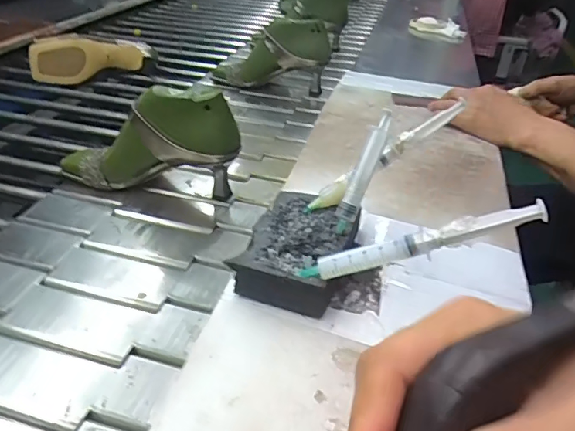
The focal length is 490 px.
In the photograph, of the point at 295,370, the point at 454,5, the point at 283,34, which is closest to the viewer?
the point at 295,370

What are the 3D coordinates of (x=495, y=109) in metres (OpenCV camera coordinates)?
(0.292, -0.150, 0.683)

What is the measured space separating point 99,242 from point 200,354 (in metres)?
0.247

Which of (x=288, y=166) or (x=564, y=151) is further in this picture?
(x=288, y=166)

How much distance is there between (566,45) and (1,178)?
228.0cm

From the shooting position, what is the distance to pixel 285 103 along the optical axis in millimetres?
917

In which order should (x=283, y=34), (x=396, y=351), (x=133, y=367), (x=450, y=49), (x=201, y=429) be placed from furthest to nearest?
(x=450, y=49) > (x=283, y=34) > (x=133, y=367) > (x=201, y=429) > (x=396, y=351)

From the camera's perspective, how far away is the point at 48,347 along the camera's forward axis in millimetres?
413

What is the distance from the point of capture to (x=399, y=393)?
0.168 metres

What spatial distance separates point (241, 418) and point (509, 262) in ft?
0.942

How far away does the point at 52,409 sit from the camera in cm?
36.3

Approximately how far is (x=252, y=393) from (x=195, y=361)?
1.95 inches

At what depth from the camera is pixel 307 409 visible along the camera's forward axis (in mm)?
314

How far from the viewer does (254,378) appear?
1.083 ft

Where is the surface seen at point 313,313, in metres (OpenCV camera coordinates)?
(0.020, 0.077, 0.380)

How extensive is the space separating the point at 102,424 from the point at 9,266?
221mm

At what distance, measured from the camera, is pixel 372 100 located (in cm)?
80.0

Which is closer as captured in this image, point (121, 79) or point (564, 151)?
point (564, 151)

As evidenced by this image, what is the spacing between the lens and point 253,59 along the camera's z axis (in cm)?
92.8

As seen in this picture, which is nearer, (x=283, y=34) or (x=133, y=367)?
(x=133, y=367)

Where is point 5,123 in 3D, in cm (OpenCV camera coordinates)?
(-44.8, -14.7, 77.2)

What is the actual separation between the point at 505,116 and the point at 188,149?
1.420ft

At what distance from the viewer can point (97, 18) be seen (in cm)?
135.4
